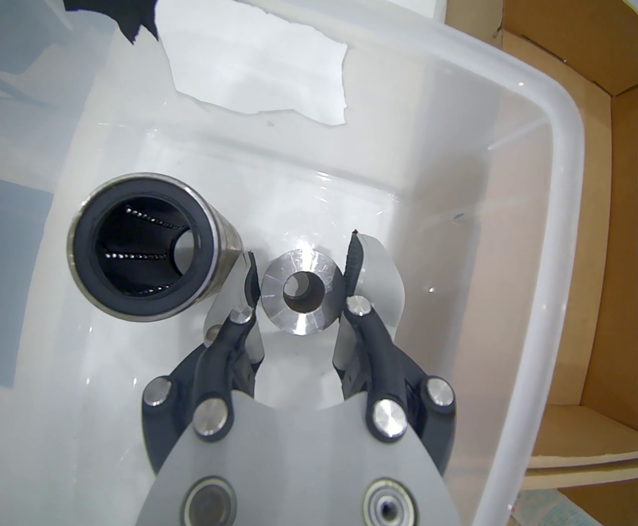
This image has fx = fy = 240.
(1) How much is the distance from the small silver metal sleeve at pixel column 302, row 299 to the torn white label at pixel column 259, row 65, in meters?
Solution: 0.097m
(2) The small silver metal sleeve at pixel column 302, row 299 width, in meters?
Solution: 0.036m
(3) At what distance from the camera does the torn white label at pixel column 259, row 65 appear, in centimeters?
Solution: 8.9cm
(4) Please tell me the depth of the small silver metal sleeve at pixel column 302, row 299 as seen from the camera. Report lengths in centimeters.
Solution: 10.9cm
